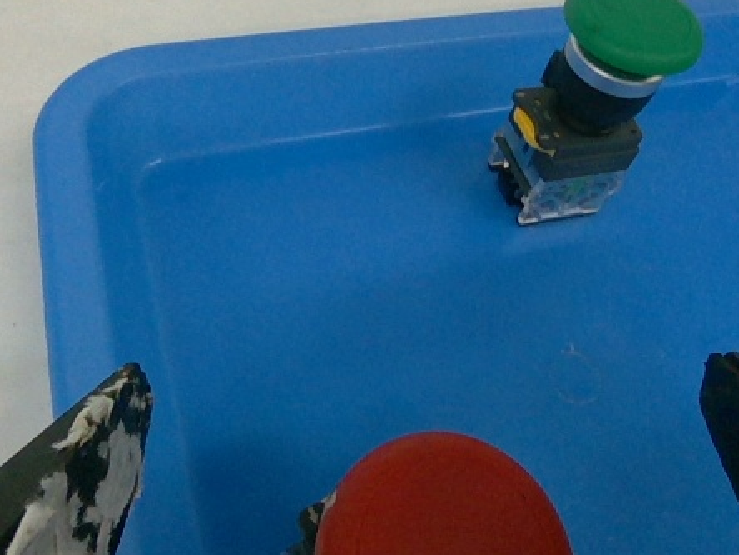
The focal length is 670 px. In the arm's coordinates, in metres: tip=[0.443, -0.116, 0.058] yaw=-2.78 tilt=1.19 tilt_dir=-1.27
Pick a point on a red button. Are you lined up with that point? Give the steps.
Red button: pixel (435, 529)
Spot straight below the gripper: (417, 408)
Error right in the picture ≈ 0.001 m
Error up in the picture ≈ -0.019 m
Picture right, in the arm's axes = (cos(yaw), sin(yaw)) = (cos(-2.78), sin(-2.78)) = (-0.935, -0.354)
Picture up, in the arm's axes = (-sin(yaw), cos(yaw)) = (0.354, -0.935)
Move = error right × picture right + error up × picture up = 0.001 × (-0.935, -0.354) + (-0.019) × (0.354, -0.935) = (-0.008, 0.017) m
New position = tip + move = (0.443, -0.116) + (-0.008, 0.017) = (0.435, -0.099) m
Distance to move = √((-0.008)² + 0.017²) = 0.019 m
Lined up (within 0.02 m)? 0.019 < 0.02, so yes
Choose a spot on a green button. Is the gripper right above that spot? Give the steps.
Green button: pixel (631, 25)
Spot straight below the gripper: (417, 408)
Error right in the picture ≈ 0.062 m
Error up in the picture ≈ 0.106 m
Picture right, in the arm's axes = (cos(yaw), sin(yaw)) = (cos(-2.78), sin(-2.78)) = (-0.935, -0.354)
Picture up, in the arm's axes = (-sin(yaw), cos(yaw)) = (0.354, -0.935)
Move = error right × picture right + error up × picture up = 0.062 × (-0.935, -0.354) + 0.106 × (0.354, -0.935) = (-0.020, -0.121) m
New position = tip + move = (0.443, -0.116) + (-0.020, -0.121) = (0.423, -0.237) m
Distance to move = √((-0.020)² + (-0.121)²) = 0.123 m
Lined up (within 0.02 m)? 0.123 ≥ 0.02, so no
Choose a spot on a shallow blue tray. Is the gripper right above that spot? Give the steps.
Shallow blue tray: pixel (280, 229)
Spot straight below the gripper: (417, 408)
Error right in the picture ≈ -0.026 m
Error up in the picture ≈ 0.088 m
Picture right, in the arm's axes = (cos(yaw), sin(yaw)) = (cos(-2.78), sin(-2.78)) = (-0.935, -0.354)
Picture up, in the arm's axes = (-sin(yaw), cos(yaw)) = (0.354, -0.935)
Move = error right × picture right + error up × picture up = -0.026 × (-0.935, -0.354) + 0.088 × (0.354, -0.935) = (0.055, -0.073) m
New position = tip + move = (0.443, -0.116) + (0.055, -0.073) = (0.498, -0.189) m
Distance to move = √(0.055² + (-0.073)²) = 0.091 m
Lined up (within 0.02 m)? 0.091 ≥ 0.02, so no
